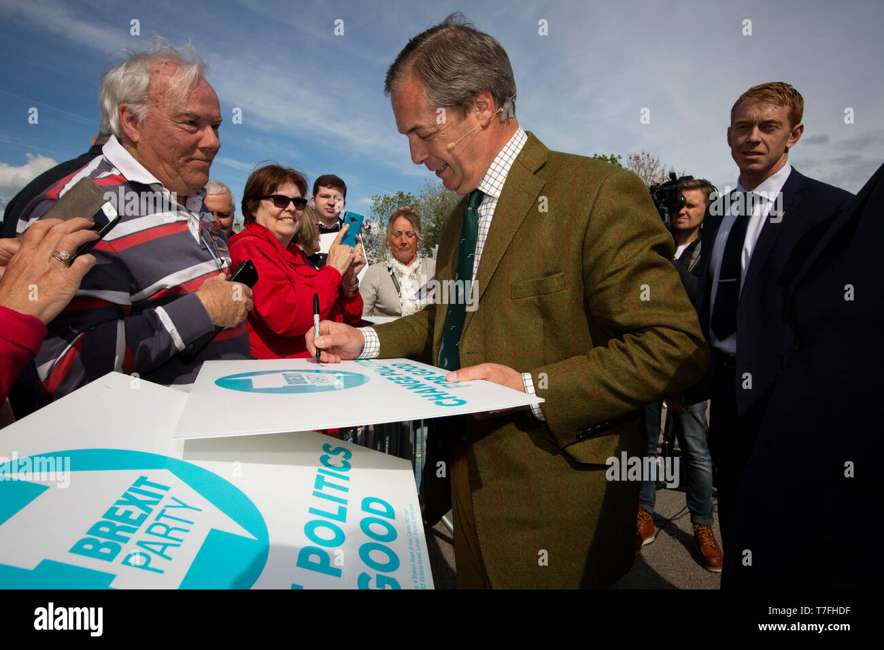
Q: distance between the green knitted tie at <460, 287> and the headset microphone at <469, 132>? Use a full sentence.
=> The distance of the green knitted tie at <460, 287> from the headset microphone at <469, 132> is about 23.7 centimetres.
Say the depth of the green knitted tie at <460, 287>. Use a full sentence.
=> The depth of the green knitted tie at <460, 287> is 84.2 centimetres.
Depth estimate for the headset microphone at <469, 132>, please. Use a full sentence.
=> The distance from the camera to the headset microphone at <469, 132> is 83.1 centimetres.
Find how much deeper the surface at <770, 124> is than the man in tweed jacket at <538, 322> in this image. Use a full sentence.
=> With the man in tweed jacket at <538, 322> set to zero depth, the surface at <770, 124> sits at 43.8 centimetres.
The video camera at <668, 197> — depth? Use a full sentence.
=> The video camera at <668, 197> lies at roughly 178.2 centimetres from the camera.
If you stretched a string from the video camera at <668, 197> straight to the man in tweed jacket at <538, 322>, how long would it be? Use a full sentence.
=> Going straight from the video camera at <668, 197> to the man in tweed jacket at <538, 322> covers 125.6 centimetres.
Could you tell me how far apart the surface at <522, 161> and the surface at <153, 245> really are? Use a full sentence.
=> A straight line from the surface at <522, 161> to the surface at <153, 245> would be 55.7 centimetres long.
